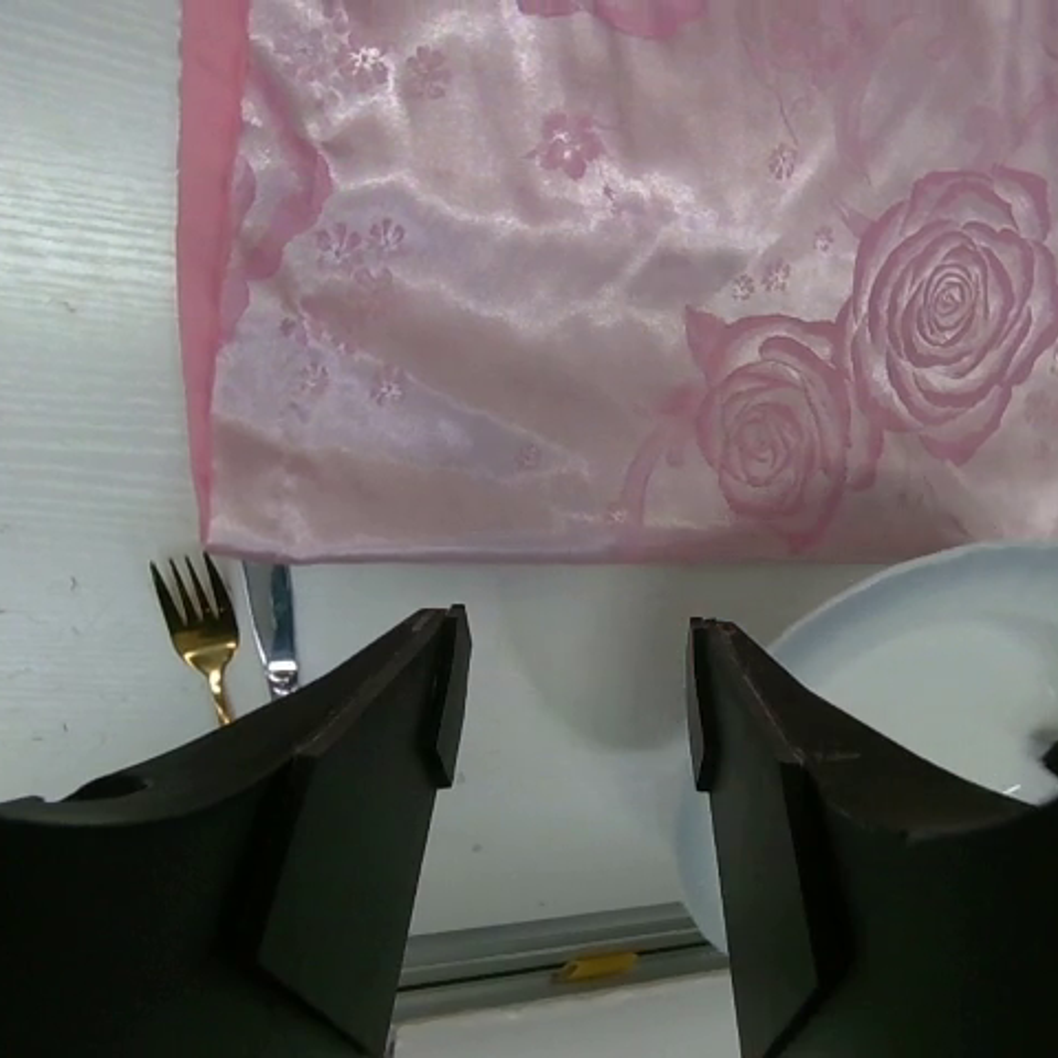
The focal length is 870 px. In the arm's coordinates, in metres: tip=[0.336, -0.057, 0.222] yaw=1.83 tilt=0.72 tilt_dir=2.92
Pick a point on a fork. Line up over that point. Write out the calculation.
Fork: at (201, 629)
Going straight down, the gripper lands at: (392, 454)
Offset right in the image ≈ -0.074 m
Offset up in the image ≈ -0.064 m
Image right, in the arm's axes = (cos(yaw), sin(yaw)) = (cos(1.83), sin(1.83)) = (-0.256, 0.967)
Image up, in the arm's axes = (-sin(yaw), cos(yaw)) = (-0.967, -0.256)
Move = offset right × image right + offset up × image up = -0.074 × (-0.256, 0.967) + (-0.064) × (-0.967, -0.256) = (0.081, -0.055) m
New position = tip + move = (0.336, -0.057) + (0.081, -0.055) = (0.417, -0.112) m
Length of the move = √(0.081² + (-0.055)²) = 0.098 m
Lined up to begin with (within 0.02 m)? 0.098 ≥ 0.02, so no
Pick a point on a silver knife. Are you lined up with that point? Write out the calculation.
Silver knife: at (265, 583)
Going straight down, the gripper lands at: (392, 454)
Offset right in the image ≈ -0.049 m
Offset up in the image ≈ -0.049 m
Image right, in the arm's axes = (cos(yaw), sin(yaw)) = (cos(1.83), sin(1.83)) = (-0.256, 0.967)
Image up, in the arm's axes = (-sin(yaw), cos(yaw)) = (-0.967, -0.256)
Move = offset right × image right + offset up × image up = -0.049 × (-0.256, 0.967) + (-0.049) × (-0.967, -0.256) = (0.060, -0.035) m
New position = tip + move = (0.336, -0.057) + (0.060, -0.035) = (0.396, -0.092) m
Length of the move = √(0.060² + (-0.035)²) = 0.069 m
Lined up (within 0.02 m)? 0.069 ≥ 0.02, so no
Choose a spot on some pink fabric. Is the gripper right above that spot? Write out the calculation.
Pink fabric: at (638, 281)
Going straight down, the gripper lands at: (392, 454)
Offset right in the image ≈ 0.102 m
Offset up in the image ≈ 0.066 m
Image right, in the arm's axes = (cos(yaw), sin(yaw)) = (cos(1.83), sin(1.83)) = (-0.256, 0.967)
Image up, in the arm's axes = (-sin(yaw), cos(yaw)) = (-0.967, -0.256)
Move = offset right × image right + offset up × image up = 0.102 × (-0.256, 0.967) + 0.066 × (-0.967, -0.256) = (-0.090, 0.082) m
New position = tip + move = (0.336, -0.057) + (-0.090, 0.082) = (0.246, 0.025) m
Length of the move = √((-0.090)² + 0.082²) = 0.122 m
Lined up (within 0.02 m)? 0.122 ≥ 0.02, so no
